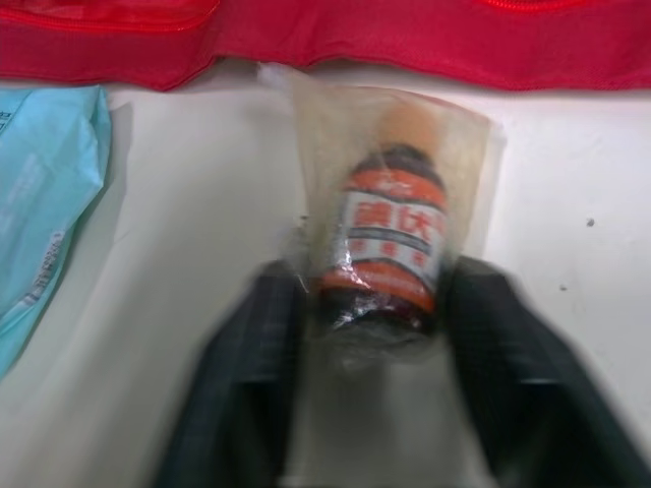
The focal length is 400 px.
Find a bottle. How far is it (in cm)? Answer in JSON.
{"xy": [378, 280], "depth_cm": 8.1}
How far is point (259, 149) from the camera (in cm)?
13.1
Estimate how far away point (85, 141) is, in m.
0.14
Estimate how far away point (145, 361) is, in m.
0.10
